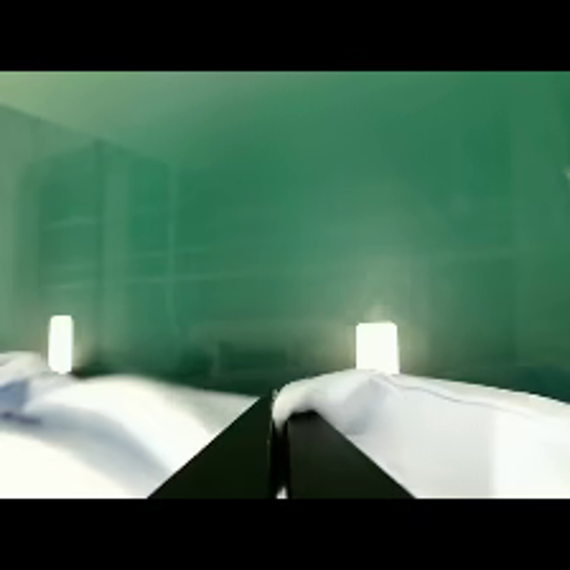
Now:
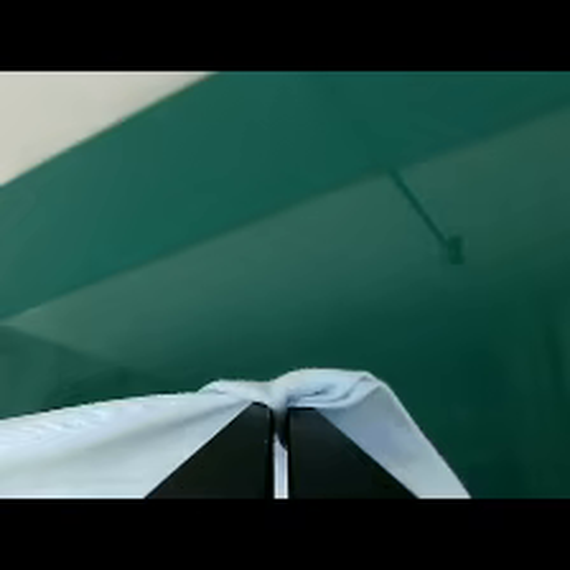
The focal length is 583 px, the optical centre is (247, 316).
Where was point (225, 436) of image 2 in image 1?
on the gripper
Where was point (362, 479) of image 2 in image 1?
on the gripper
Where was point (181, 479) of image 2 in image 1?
on the gripper
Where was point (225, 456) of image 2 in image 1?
on the gripper
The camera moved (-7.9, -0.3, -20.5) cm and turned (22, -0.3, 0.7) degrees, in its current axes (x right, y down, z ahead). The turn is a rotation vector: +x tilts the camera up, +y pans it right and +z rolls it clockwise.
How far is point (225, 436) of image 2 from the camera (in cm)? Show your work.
Match in image 1: it moves with the camera, so can't triangulate
Depth by eye ≈ 13.3 cm
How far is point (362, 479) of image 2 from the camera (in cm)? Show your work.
Match in image 1: it moves with the camera, so can't triangulate
Depth by eye ≈ 11.1 cm
